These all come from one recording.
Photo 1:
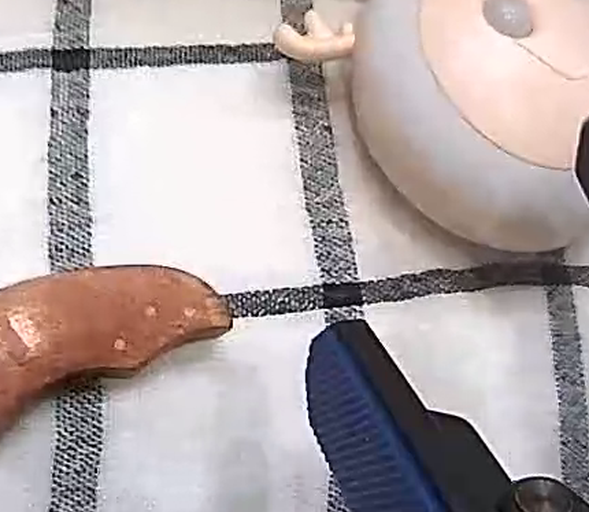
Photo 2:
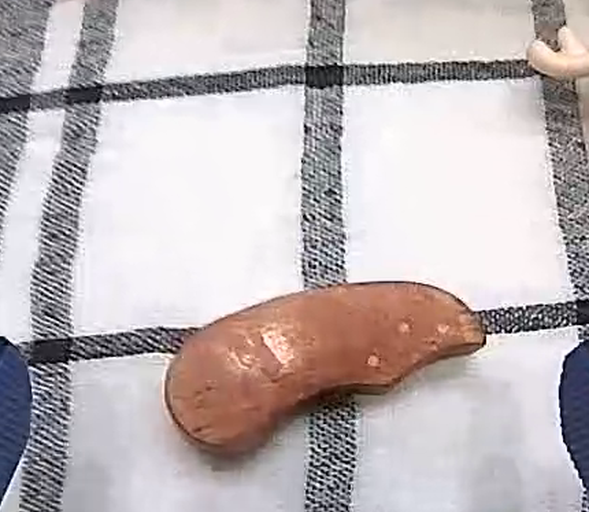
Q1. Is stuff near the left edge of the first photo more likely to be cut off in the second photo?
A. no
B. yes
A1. A

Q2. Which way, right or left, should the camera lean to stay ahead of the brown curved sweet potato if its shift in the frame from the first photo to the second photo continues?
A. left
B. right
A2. B

